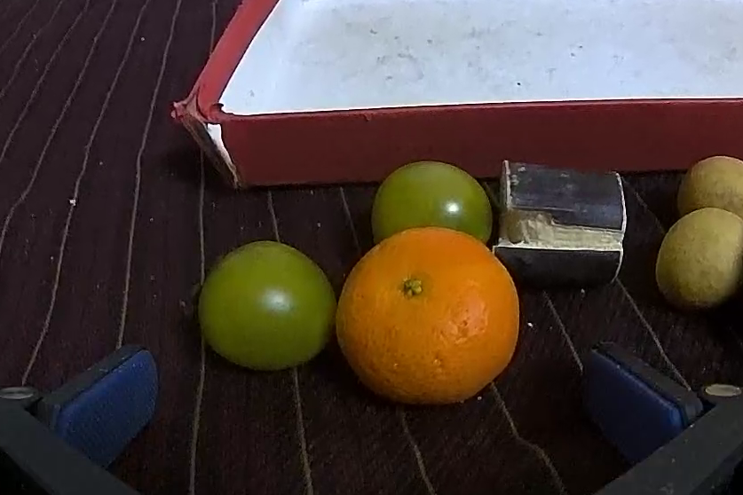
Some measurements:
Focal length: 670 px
Suppose a straight sweep across the picture passes the green tomato at [267, 304] and then the round orange at [427, 313]. Does it end on the left or right side? Answer: Right.
To push the round orange at [427, 313] away from the green tomato at [267, 304], should I put my hand on the right or left side of the round orange at [427, 313], as seen from the camera? Answer: Left.
